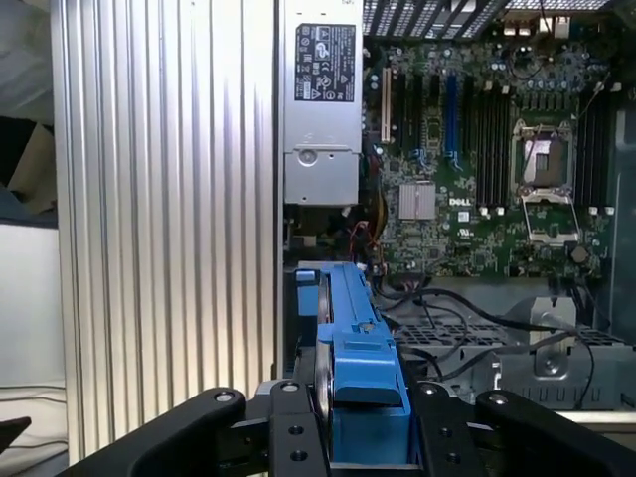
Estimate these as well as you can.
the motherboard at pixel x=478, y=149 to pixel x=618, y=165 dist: 174 mm.
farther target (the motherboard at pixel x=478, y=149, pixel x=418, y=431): The motherboard at pixel x=478, y=149.
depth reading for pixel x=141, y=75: 485 mm.
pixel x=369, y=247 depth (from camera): 428 mm.
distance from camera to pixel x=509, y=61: 463 mm.
